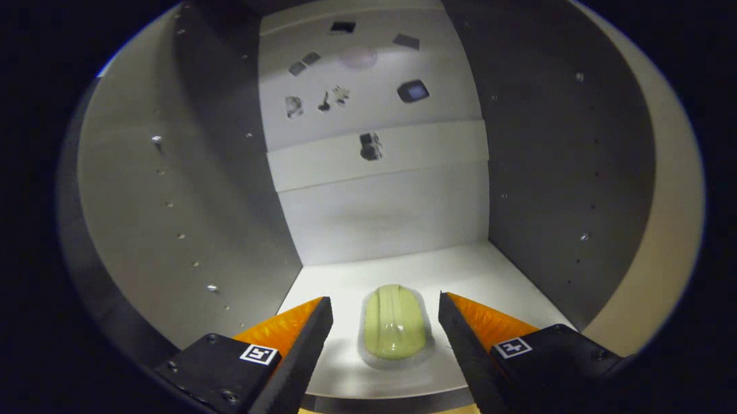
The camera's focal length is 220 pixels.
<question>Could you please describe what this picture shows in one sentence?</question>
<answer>A wide-angle view shows an open two-fingered gripper with orange parts and square black-and-white markers, facing a shiny, pale green, rounded object on a white surface between grey side panels with a white panel behind.</answer>
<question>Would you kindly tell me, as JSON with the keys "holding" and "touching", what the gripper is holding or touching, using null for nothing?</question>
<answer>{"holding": null, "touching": null}</answer>
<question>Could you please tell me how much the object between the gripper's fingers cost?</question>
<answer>I'm sorry, but the photo can't show what it cost.</answer>
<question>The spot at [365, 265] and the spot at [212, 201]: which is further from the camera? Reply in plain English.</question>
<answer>The spot at [365, 265], I'd say.</answer>
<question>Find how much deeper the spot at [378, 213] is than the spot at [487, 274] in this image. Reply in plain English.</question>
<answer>My estimate is 3 inches.</answer>
